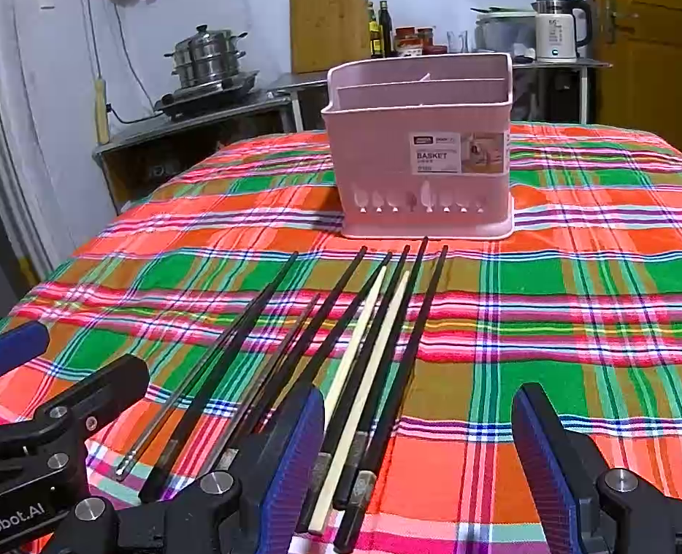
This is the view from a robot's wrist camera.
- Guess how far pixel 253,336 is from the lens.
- Estimated at 29.1 cm.
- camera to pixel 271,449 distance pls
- 8.8 cm, roughly.
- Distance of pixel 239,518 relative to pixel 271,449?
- ~1.9 cm
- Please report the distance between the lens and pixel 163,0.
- The depth is 155.8 cm.
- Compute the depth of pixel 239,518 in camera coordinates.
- I'd estimate 7.1 cm.
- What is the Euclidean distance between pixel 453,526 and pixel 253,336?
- About 17.9 cm.
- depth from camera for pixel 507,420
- Looks like 19.4 cm.
